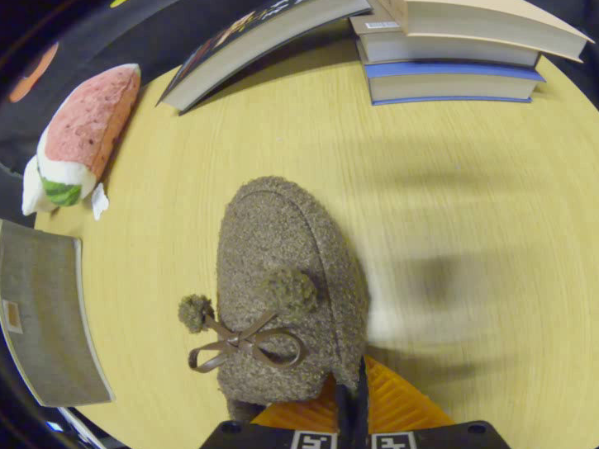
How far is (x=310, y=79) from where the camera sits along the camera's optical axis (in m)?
0.249

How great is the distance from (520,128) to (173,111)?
411 mm

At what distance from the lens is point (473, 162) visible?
0.539ft

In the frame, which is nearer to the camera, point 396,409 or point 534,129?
point 396,409

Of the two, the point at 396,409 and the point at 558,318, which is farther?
the point at 558,318

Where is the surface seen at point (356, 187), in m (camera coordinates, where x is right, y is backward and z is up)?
(0.040, -0.188, 0.031)

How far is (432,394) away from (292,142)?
24.7 centimetres

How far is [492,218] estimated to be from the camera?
14.7cm

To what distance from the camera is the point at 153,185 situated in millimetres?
271

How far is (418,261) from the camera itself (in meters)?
0.156

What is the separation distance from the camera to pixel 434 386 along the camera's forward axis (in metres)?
0.123

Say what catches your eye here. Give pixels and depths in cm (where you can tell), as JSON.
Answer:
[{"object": "watermelon-slice plush toy", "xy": [83, 134]}, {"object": "brown fuzzy shoe", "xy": [285, 291]}, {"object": "grey flat panel", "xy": [45, 312]}, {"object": "pale wooden table", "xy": [487, 217], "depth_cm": 14.8}]

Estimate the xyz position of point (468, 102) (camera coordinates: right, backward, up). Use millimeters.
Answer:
(143, -184, 135)

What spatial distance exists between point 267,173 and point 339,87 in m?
0.125

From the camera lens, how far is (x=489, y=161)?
0.525 feet

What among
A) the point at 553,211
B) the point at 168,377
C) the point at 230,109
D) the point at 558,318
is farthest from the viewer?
the point at 230,109

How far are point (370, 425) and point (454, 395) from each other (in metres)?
0.102

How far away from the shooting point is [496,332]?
0.397 feet
